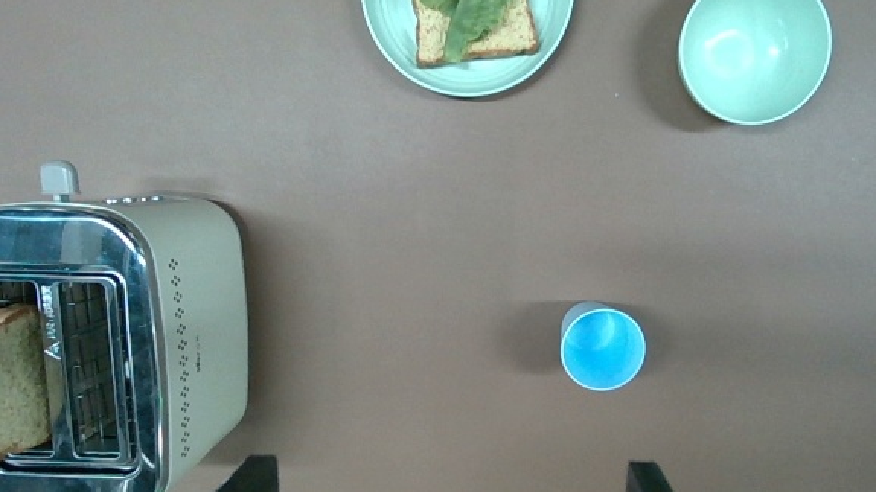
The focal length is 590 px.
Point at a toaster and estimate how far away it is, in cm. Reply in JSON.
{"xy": [136, 282], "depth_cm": 43.4}
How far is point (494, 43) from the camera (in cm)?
55.3
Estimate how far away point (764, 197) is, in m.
0.595
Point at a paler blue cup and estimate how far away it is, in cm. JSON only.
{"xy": [602, 343], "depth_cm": 59.6}
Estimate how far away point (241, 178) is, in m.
0.598
